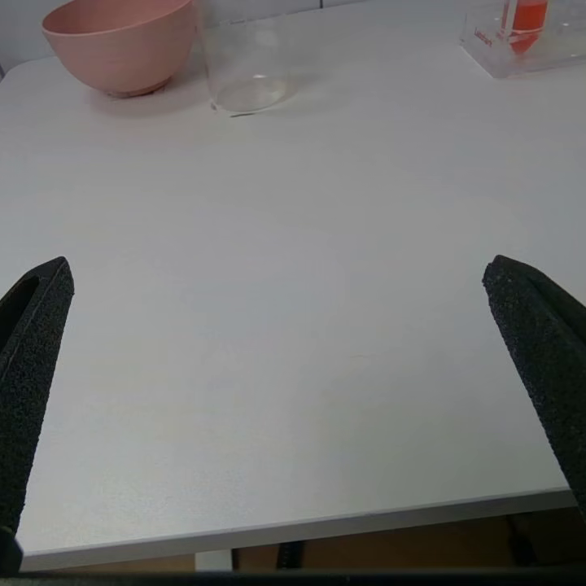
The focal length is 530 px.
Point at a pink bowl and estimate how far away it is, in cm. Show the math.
Pixel: (120, 39)
Endpoints: (53, 48), (190, 48)
Span in the image = 190 - 53 = 137 px
Physical span ≈ 12.4 cm
Depth = focal length × physical span / span in the image = 530 × 12.4 / 137 = 48.0 cm
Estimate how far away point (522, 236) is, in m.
0.30
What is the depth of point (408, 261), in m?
0.30
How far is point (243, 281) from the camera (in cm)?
30.9
